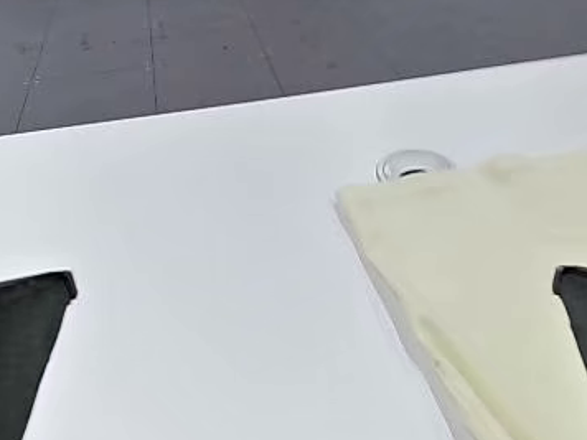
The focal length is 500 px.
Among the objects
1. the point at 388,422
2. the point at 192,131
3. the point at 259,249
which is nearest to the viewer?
the point at 388,422

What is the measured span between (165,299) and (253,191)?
0.370 ft

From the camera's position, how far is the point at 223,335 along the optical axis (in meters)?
0.277

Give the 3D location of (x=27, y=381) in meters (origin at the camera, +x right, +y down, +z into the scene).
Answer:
(-0.045, 0.028, 0.090)

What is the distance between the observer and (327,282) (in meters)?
0.301

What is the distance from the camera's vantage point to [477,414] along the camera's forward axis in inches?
8.67

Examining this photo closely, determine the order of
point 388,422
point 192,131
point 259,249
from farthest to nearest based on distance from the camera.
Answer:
point 192,131 → point 259,249 → point 388,422

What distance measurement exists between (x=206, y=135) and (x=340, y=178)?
0.132 meters

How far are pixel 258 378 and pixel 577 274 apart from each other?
192mm

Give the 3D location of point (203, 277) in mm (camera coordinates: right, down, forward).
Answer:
(-55, 36, 316)

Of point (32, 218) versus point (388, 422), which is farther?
point (32, 218)

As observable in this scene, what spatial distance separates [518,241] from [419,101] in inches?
7.96

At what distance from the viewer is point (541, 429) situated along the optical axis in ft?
0.688

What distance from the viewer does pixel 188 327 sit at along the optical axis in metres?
0.285

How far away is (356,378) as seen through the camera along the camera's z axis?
0.245 metres

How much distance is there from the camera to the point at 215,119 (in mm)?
470

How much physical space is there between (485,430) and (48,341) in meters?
0.191

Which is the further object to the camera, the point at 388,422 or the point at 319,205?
the point at 319,205

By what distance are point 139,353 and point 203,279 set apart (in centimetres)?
6.0

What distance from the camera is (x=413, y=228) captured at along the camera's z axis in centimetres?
33.2

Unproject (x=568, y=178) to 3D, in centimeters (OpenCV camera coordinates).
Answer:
(20.6, -3.2, 36.0)

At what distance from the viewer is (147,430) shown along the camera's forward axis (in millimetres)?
236

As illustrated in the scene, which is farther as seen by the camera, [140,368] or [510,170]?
[510,170]
